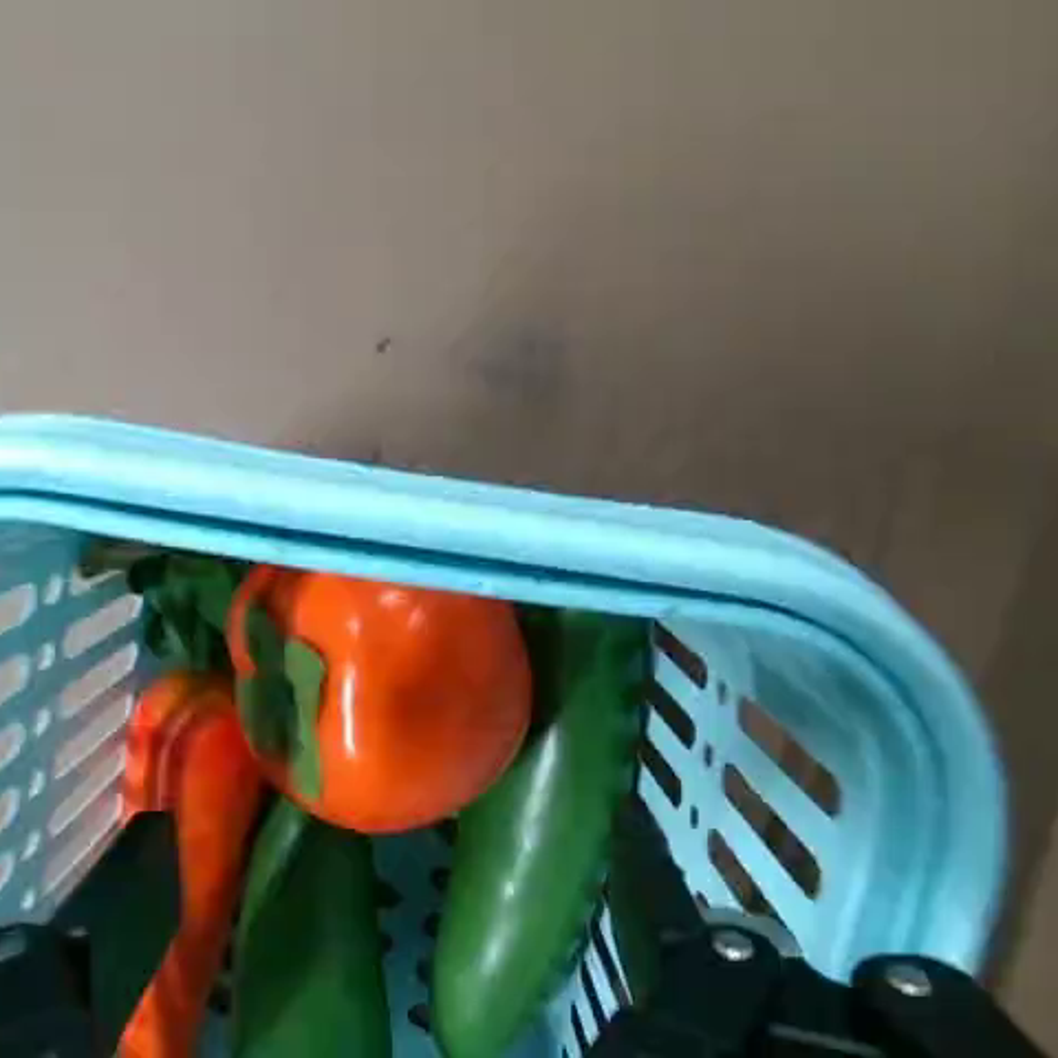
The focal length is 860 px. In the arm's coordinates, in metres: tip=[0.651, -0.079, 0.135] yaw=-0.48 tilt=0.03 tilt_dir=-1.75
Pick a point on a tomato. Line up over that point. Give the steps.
Tomato: at (411, 715)
Going straight down, the gripper lands at: (407, 741)
Error right in the image ~ 0.001 m
Error up in the image ~ 0.006 m
Image right, in the arm's axes = (cos(yaw), sin(yaw)) = (cos(-0.48), sin(-0.48)) = (0.887, -0.462)
Image up, in the arm's axes = (-sin(yaw), cos(yaw)) = (0.462, 0.887)
Move = error right * image right + error up * image up = 0.001 * (0.887, -0.462) + 0.006 * (0.462, 0.887) = (0.004, 0.005) m
New position = tip + move = (0.651, -0.079) + (0.004, 0.005) = (0.655, -0.074) m
Distance to move = sqrt(0.004**2 + 0.005**2) = 0.006 m
Lined up before the move (within 0.02 m)? 0.006 < 0.02, so yes
